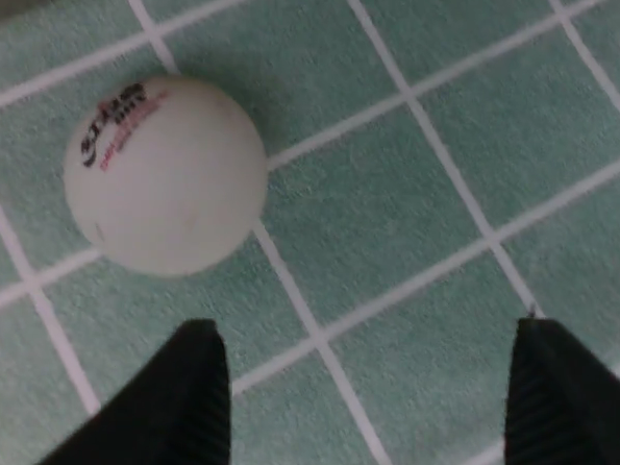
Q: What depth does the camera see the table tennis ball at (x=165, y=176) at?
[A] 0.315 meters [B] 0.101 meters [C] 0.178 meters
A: [C]
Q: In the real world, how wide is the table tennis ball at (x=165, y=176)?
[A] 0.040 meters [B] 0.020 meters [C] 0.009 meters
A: [A]
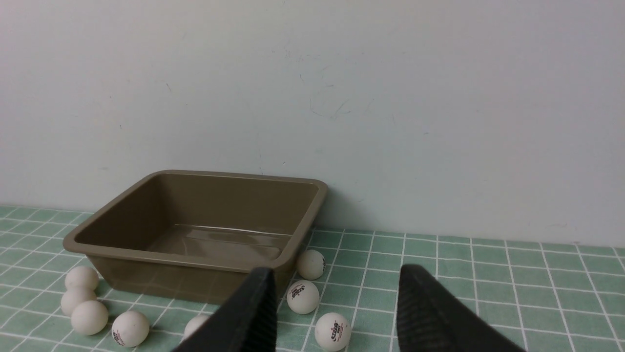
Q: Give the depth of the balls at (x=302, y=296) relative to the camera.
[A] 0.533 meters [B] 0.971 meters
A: [A]
